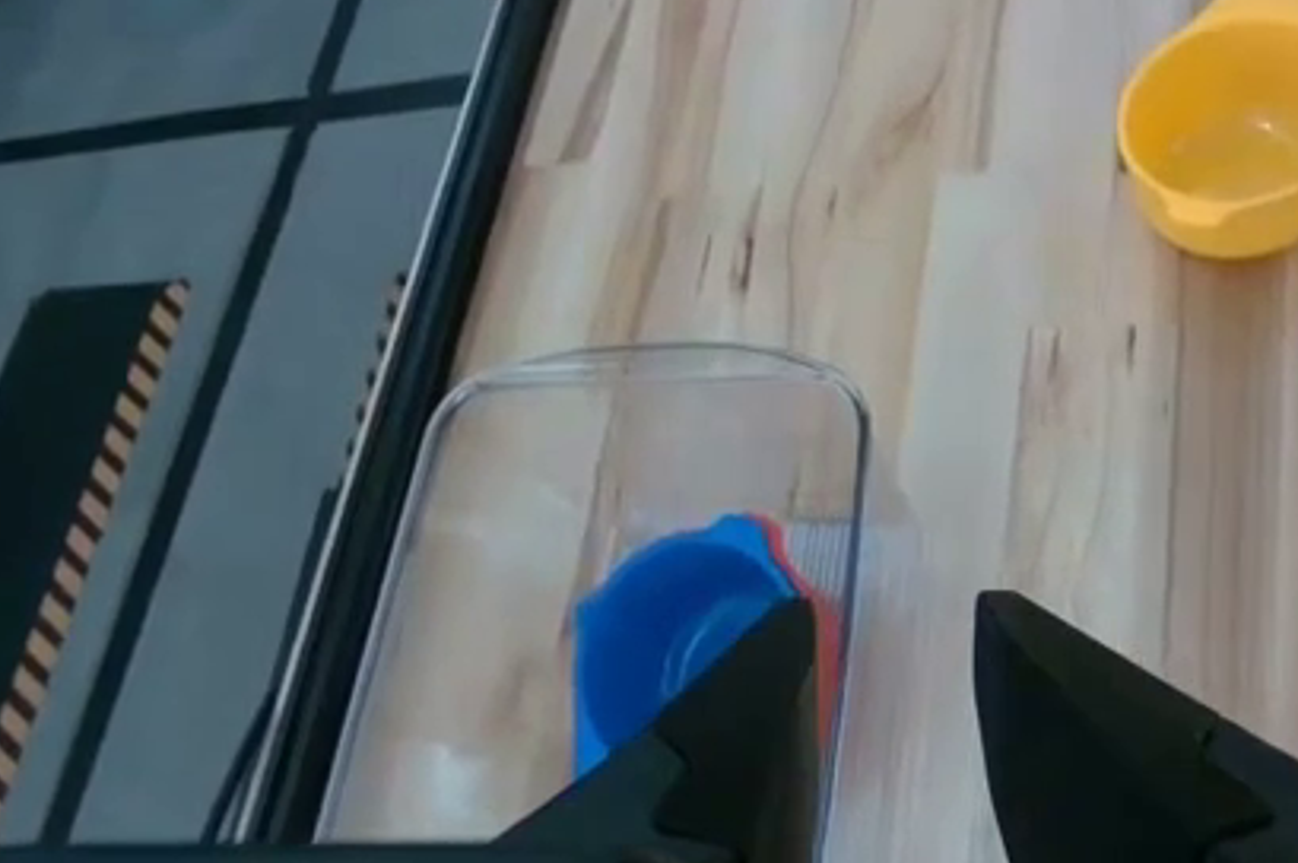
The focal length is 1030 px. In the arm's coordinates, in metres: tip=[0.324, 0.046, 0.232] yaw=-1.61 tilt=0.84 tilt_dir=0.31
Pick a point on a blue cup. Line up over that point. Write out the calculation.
Blue cup: at (671, 626)
Where the gripper would land: (1112, 827)
Error right in the image ≈ -0.137 m
Error up in the image ≈ 0.068 m
Image right, in the arm's axes = (cos(yaw), sin(yaw)) = (cos(-1.61), sin(-1.61)) = (-0.039, -0.999)
Image up, in the arm's axes = (-sin(yaw), cos(yaw)) = (0.999, -0.039)
Move = error right × image right + error up × image up = -0.137 × (-0.039, -0.999) + 0.068 × (0.999, -0.039) = (0.073, 0.134) m
Target = tip + move = (0.324, 0.046) + (0.073, 0.134) = (0.397, 0.180) m
Length of the move = √(0.073² + 0.134²) = 0.153 m
Already lined up (within 0.02 m)? 0.153 ≥ 0.02, so no
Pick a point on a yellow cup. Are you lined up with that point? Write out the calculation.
Yellow cup: at (1236, 141)
Where the gripper would land: (1112, 827)
Error right in the image ≈ 0.074 m
Error up in the image ≈ 0.233 m
Image right, in the arm's axes = (cos(yaw), sin(yaw)) = (cos(-1.61), sin(-1.61)) = (-0.039, -0.999)
Image up, in the arm's axes = (-sin(yaw), cos(yaw)) = (0.999, -0.039)
Move = error right × image right + error up × image up = 0.074 × (-0.039, -0.999) + 0.233 × (0.999, -0.039) = (0.230, -0.083) m
Target = tip + move = (0.324, 0.046) + (0.230, -0.083) = (0.554, -0.037) m
Length of the move = √(0.230² + (-0.083)²) = 0.245 m
Lined up (within 0.02 m)? 0.245 ≥ 0.02, so no
